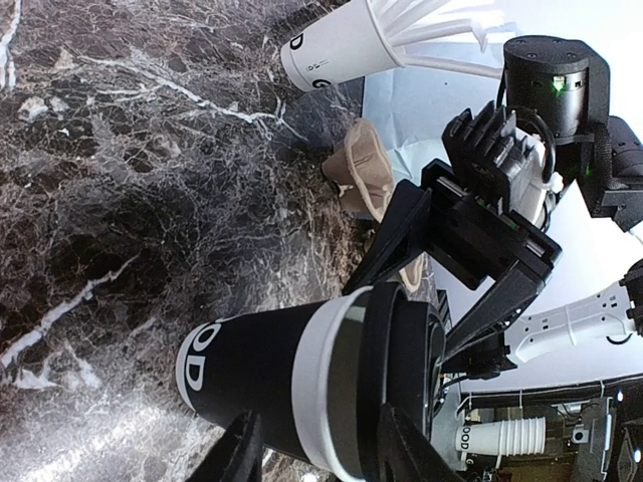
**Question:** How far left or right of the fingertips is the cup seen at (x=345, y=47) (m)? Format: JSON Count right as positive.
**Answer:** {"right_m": 0.026}

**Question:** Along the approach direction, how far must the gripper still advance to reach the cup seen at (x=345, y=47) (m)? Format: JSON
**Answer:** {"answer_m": 0.268}

